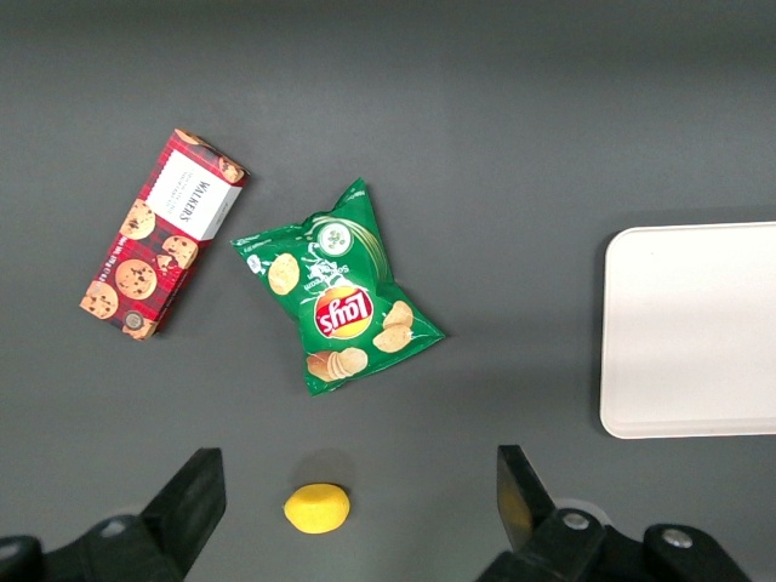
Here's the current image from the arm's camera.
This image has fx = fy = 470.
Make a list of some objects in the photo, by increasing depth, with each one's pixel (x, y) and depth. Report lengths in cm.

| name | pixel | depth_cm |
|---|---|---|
| red cookie box | [192, 186] | 48.3 |
| green chip bag | [330, 272] | 49.6 |
| white tray | [689, 318] | 54.8 |
| yellow lemon | [321, 508] | 55.8 |

